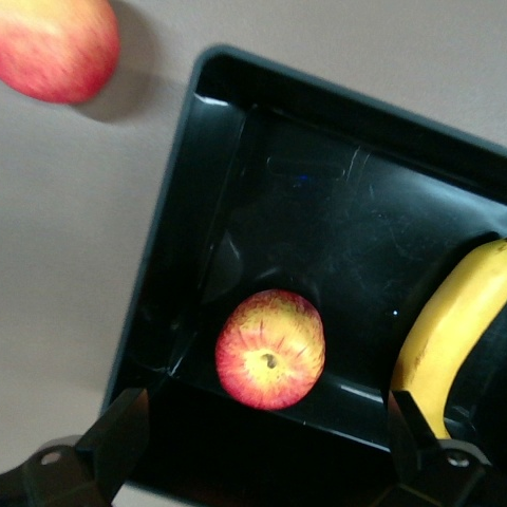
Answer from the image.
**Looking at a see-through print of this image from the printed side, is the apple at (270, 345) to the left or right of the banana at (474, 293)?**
Left

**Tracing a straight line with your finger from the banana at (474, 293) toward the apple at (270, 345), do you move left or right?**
Left

